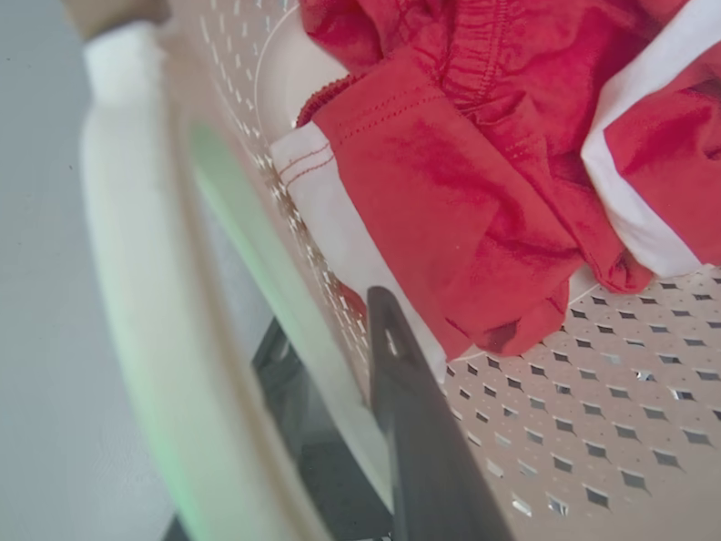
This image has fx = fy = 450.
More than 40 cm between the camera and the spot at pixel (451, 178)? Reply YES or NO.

NO

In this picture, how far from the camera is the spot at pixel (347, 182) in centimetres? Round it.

21 cm

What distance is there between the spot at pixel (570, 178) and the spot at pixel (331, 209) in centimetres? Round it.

11 cm

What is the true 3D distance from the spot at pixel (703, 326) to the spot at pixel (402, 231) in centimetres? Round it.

14 cm

